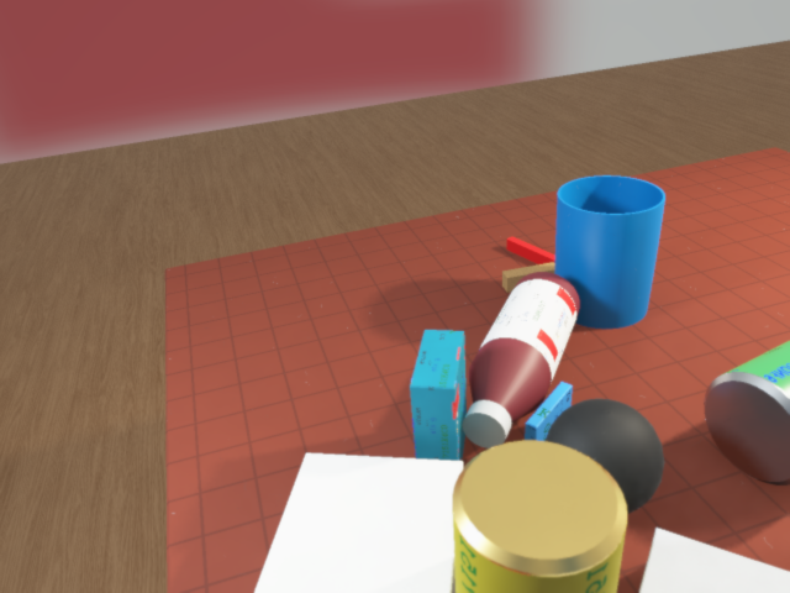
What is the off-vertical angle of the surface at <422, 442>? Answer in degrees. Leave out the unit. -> 0
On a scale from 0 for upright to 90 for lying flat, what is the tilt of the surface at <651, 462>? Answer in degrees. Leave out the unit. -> 28
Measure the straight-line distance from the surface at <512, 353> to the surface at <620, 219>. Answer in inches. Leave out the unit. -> 6.0
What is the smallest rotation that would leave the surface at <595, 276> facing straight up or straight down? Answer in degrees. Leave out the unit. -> 89
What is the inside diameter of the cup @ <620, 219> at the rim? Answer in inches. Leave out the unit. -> 3.3
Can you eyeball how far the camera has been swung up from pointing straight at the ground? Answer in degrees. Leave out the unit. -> 60
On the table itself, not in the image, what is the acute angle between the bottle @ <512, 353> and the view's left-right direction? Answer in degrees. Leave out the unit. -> 66
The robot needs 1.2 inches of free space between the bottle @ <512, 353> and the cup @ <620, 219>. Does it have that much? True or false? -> false
